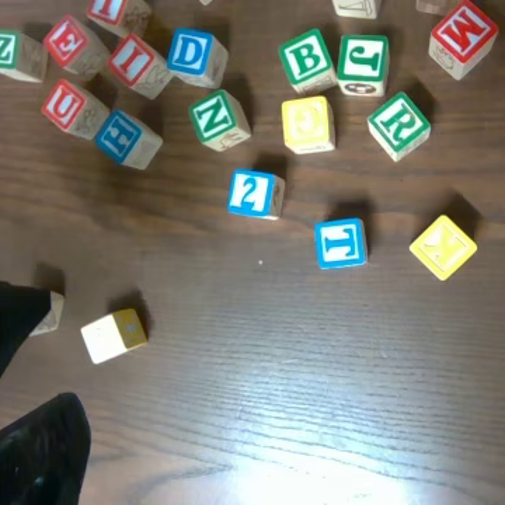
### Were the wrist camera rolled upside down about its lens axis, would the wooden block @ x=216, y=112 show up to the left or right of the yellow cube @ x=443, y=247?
Right.

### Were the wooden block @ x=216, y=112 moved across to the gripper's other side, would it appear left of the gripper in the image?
No.

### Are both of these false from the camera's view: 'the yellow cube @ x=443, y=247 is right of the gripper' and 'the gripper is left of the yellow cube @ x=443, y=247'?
No.

